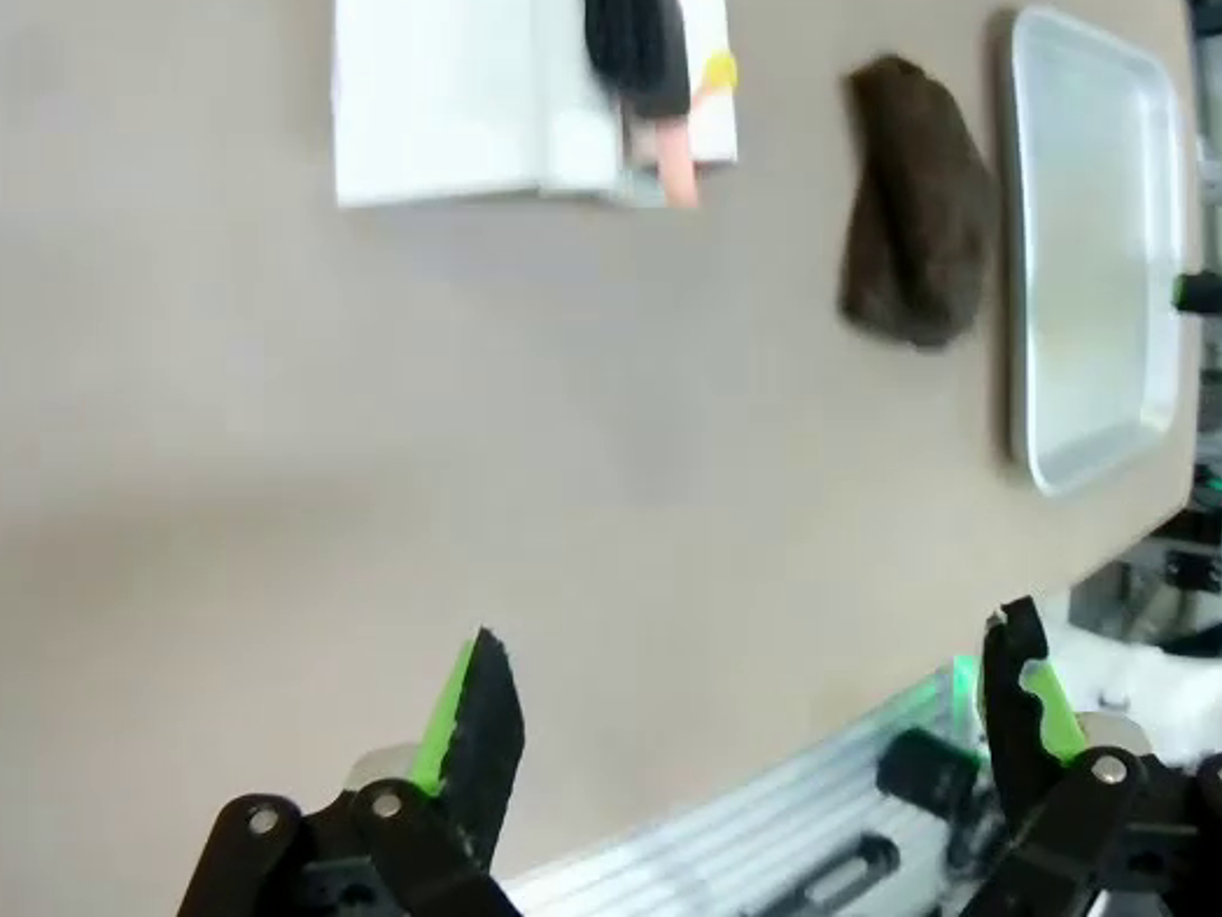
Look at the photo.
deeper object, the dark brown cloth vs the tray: The tray.
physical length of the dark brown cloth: 0.156m.
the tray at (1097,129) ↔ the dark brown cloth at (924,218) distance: 0.318m.
